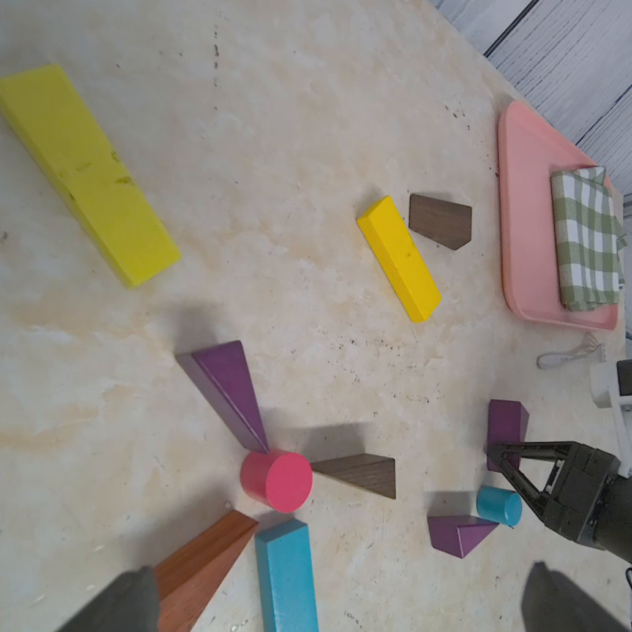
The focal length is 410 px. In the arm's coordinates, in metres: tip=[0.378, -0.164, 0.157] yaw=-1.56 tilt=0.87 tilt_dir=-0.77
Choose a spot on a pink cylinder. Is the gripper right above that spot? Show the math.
Pink cylinder: pixel (278, 479)
Going straight down, the gripper lands at: (144, 485)
Offset right in the picture: about 0.059 m
Offset up in the picture: about 0.000 m
Picture right, in the arm's axes = (cos(yaw), sin(yaw)) = (cos(-1.56), sin(-1.56)) = (0.011, -1.000)
Picture up, in the arm's axes = (-sin(yaw), cos(yaw)) = (1.000, 0.011)
Move = offset right * picture right + offset up * picture up = 0.059 * (0.011, -1.000) + 0.000 * (1.000, 0.011) = (0.001, -0.059) m
Goal = tip + move = (0.378, -0.164) + (0.001, -0.059) = (0.379, -0.223) m
Distance to move = sqrt(0.001^2 + (-0.059)^2) = 0.059 m
Lined up (within 0.02 m)? 0.059 >= 0.02, so no
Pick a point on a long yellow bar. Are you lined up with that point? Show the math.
Long yellow bar: pixel (87, 174)
Going straight down, the gripper lands at: (144, 485)
Offset right in the picture: about -0.035 m
Offset up in the picture: about 0.132 m
Picture right, in the arm's axes = (cos(yaw), sin(yaw)) = (cos(-1.56), sin(-1.56)) = (0.011, -1.000)
Picture up, in the arm's axes = (-sin(yaw), cos(yaw)) = (1.000, 0.011)
Move = offset right * picture right + offset up * picture up = -0.035 * (0.011, -1.000) + 0.132 * (1.000, 0.011) = (0.132, 0.036) m
Goal = tip + move = (0.378, -0.164) + (0.132, 0.036) = (0.510, -0.128) m
Distance to move = sqrt(0.132^2 + 0.036^2) = 0.137 m
Lined up (within 0.02 m)? 0.137 >= 0.02, so no
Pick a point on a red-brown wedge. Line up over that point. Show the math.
Red-brown wedge: pixel (209, 564)
Going straight down, the gripper lands at: (144, 485)
Offset right in the picture: about 0.023 m
Offset up in the picture: about -0.033 m
Picture right, in the arm's axes = (cos(yaw), sin(yaw)) = (cos(-1.56), sin(-1.56)) = (0.011, -1.000)
Picture up, in the arm's axes = (-sin(yaw), cos(yaw)) = (1.000, 0.011)
Move = offset right * picture right + offset up * picture up = 0.023 * (0.011, -1.000) + (-0.033) * (1.000, 0.011) = (-0.033, -0.023) m
Goal = tip + move = (0.378, -0.164) + (-0.033, -0.023) = (0.345, -0.187) m
Distance to move = sqrt((-0.033)^2 + (-0.023)^2) = 0.040 m
Lined up to begin with (within 0.02 m)? 0.040 >= 0.02, so no
